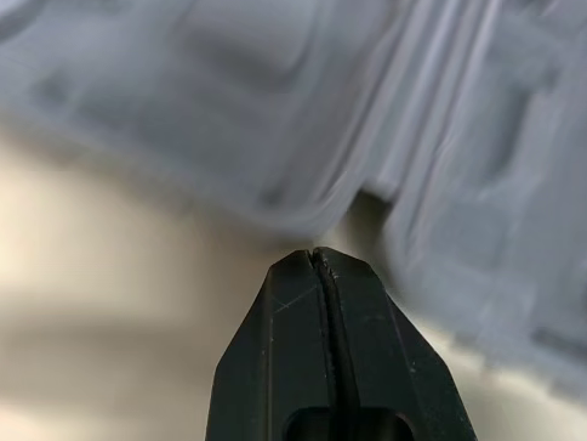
From this vantage point, how far off is pixel [109, 362] in centimeters? Just the number.
9.0

depth of pixel [552, 103]
Answer in centimeters. Just the number.
12.9

From the camera's point of view, how much farther is pixel [563, 92] than pixel [195, 29] in centimeters? Just the number.
2.5

nearer the camera? pixel [98, 57] or pixel [354, 301]
pixel [354, 301]

